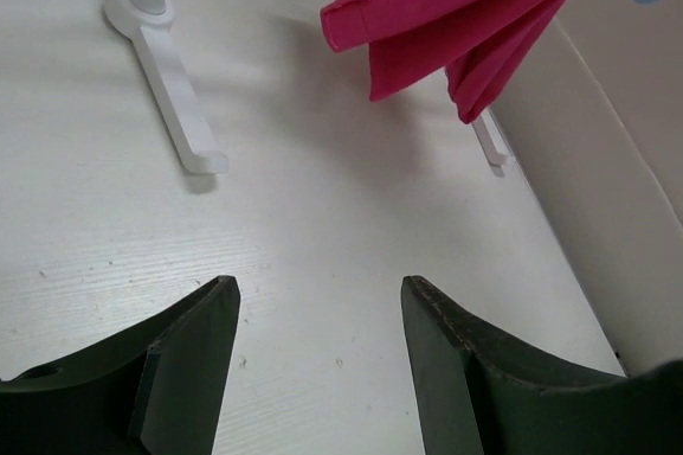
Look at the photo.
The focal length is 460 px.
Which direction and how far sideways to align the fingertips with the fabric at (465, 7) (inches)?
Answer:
4.9 inches to the right
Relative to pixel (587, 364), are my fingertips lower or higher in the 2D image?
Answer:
higher
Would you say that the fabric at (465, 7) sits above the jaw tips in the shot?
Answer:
yes
